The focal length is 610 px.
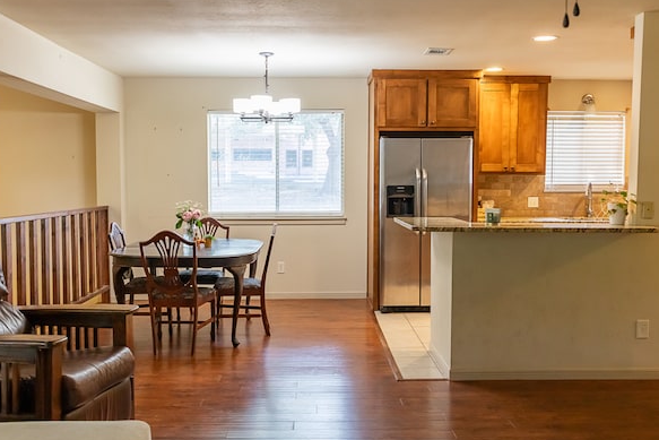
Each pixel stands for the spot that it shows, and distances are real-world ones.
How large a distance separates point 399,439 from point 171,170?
14.4 feet

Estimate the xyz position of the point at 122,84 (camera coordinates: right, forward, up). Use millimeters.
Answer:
(-2169, 6429, 1422)

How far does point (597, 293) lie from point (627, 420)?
3.01ft

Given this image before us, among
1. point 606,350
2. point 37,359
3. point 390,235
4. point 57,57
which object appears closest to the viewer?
point 37,359

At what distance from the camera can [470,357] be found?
3.94 m

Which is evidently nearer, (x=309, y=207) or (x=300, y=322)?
(x=300, y=322)

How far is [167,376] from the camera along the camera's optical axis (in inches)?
159

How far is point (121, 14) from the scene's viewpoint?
12.8 feet

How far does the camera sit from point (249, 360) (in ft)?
14.4

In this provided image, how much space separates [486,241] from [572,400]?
107 centimetres

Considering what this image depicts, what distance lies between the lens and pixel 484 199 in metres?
6.54

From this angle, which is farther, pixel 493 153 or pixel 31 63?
pixel 493 153

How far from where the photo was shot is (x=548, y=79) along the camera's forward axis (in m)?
6.25

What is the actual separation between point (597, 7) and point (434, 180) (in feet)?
8.02

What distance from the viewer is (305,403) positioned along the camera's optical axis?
11.6 ft

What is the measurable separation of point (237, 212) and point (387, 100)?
6.60ft

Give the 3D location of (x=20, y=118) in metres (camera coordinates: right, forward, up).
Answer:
(-3.20, 6.36, 1.06)

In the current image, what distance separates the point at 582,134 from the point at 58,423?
604cm

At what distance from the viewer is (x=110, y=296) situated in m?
6.47

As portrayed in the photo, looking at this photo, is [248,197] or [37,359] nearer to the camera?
[37,359]

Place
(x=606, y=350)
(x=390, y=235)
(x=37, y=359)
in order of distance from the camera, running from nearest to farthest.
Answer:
1. (x=37, y=359)
2. (x=606, y=350)
3. (x=390, y=235)

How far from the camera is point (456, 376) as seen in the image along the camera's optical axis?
3927mm

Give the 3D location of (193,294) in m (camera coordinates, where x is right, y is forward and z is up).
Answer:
(-1.01, 4.53, -0.55)
